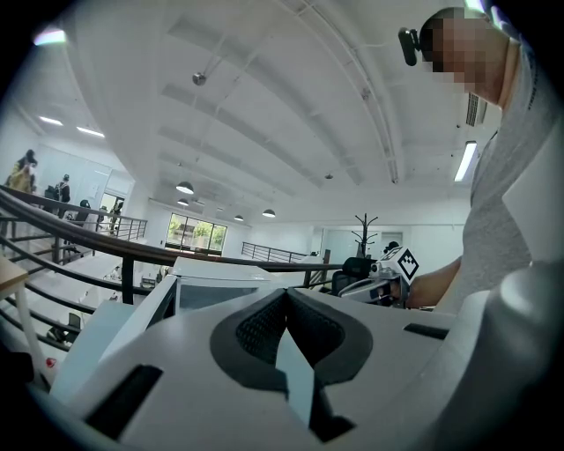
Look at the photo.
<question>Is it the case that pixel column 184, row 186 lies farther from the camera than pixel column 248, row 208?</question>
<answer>No</answer>
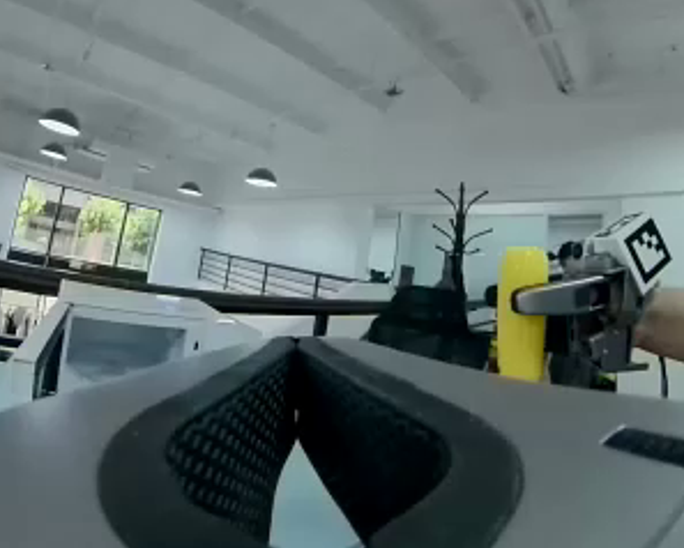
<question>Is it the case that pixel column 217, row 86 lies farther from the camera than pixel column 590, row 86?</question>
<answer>Yes</answer>
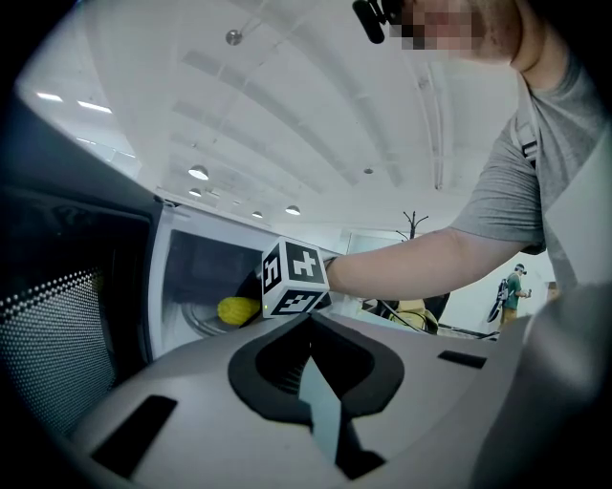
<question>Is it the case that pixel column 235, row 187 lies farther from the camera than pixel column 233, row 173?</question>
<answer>Yes</answer>
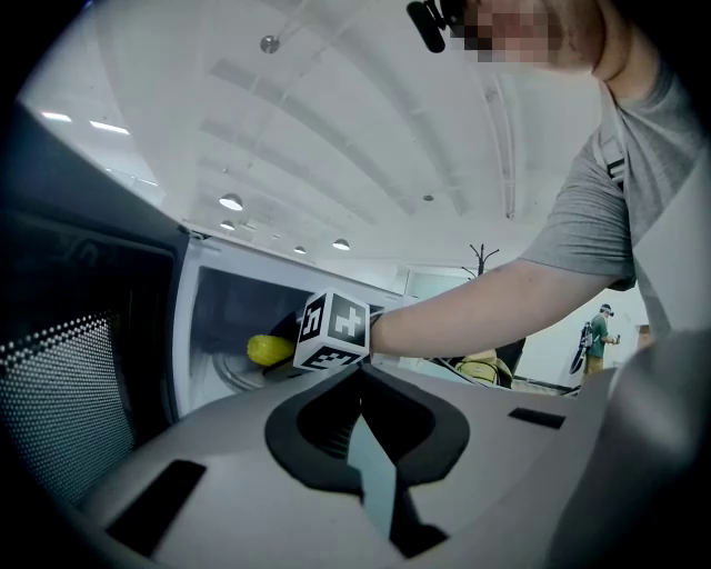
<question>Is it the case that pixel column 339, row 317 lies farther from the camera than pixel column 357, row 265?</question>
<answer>No</answer>
